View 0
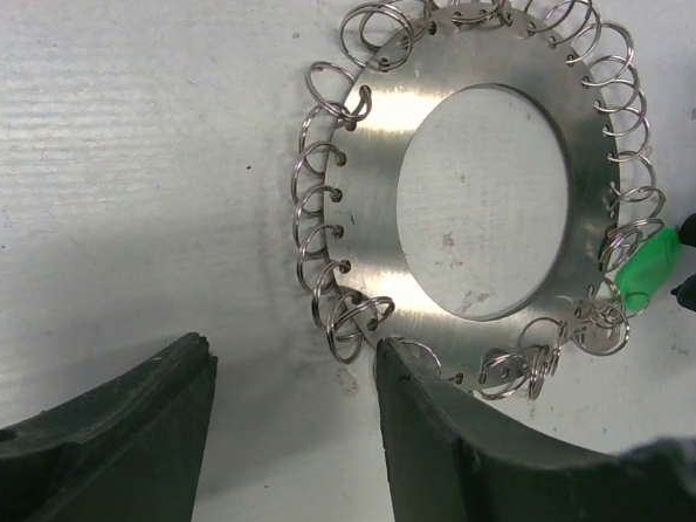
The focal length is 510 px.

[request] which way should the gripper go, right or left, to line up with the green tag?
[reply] right
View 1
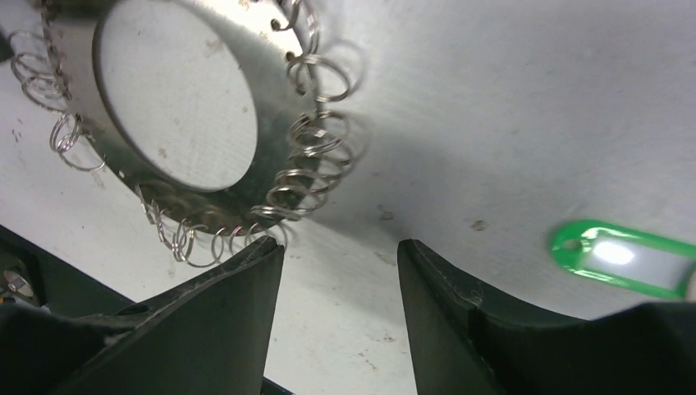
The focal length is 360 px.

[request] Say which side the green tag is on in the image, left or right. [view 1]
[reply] right
